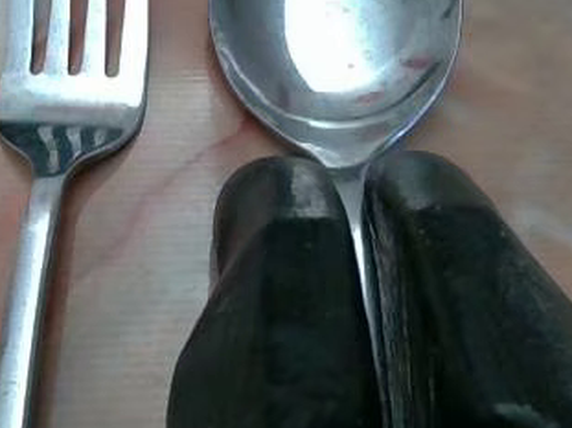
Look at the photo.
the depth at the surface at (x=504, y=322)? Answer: Around 65 millimetres
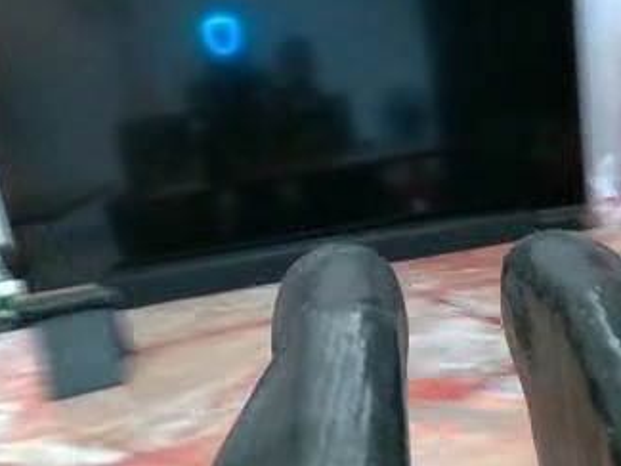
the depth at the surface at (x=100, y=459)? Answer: Around 521 millimetres
